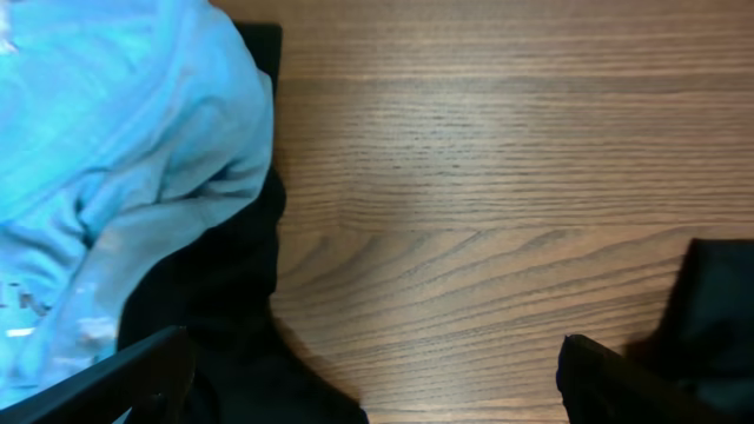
To reach the black cloth at (x=687, y=377), how far do I go left or right, up or down, forward or back in mm? 188 millimetres right, 118 millimetres down and 92 millimetres forward from the fingertips.
